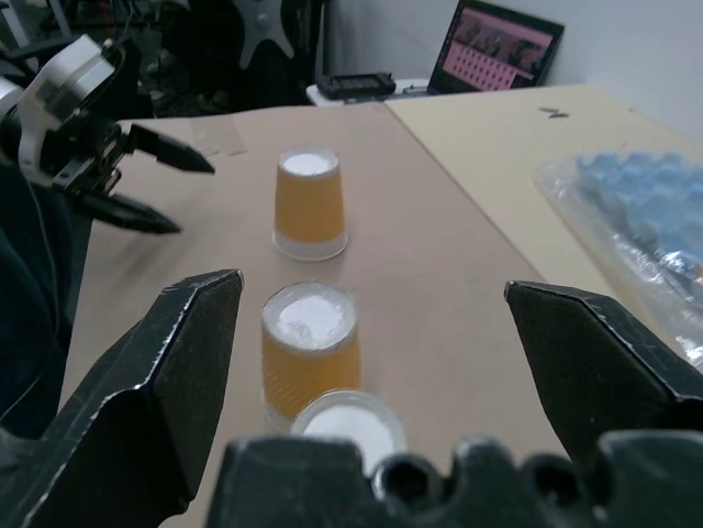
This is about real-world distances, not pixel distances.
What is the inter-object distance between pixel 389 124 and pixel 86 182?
0.459m

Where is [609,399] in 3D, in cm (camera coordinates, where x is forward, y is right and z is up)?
(6.8, 4.2, -2.2)

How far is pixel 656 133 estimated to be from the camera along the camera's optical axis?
25.95 inches

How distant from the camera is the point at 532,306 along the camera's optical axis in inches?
3.63

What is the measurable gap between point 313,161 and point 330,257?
9.2 cm

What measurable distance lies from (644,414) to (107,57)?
349 millimetres

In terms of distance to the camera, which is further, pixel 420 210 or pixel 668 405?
pixel 420 210

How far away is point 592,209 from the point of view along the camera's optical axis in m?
0.455

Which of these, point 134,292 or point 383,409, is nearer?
point 383,409

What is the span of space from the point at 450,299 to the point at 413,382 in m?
0.095

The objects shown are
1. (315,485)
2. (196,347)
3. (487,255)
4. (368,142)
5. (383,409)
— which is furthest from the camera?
(368,142)

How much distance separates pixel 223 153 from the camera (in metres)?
0.558

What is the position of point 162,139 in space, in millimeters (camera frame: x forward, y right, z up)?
(390, -166, 112)

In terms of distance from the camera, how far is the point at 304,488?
0.153 feet

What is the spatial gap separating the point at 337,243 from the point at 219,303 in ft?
1.050

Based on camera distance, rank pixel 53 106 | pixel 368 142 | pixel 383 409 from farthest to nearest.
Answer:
pixel 368 142, pixel 53 106, pixel 383 409

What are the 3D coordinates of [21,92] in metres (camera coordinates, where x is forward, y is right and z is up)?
(0.304, -0.230, 0.121)

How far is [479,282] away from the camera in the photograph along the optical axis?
0.397 metres

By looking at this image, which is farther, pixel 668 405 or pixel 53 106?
pixel 53 106

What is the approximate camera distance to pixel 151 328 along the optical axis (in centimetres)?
6.7

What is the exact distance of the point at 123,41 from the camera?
0.298m

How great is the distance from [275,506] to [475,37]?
113.5cm

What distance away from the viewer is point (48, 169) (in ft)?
1.045
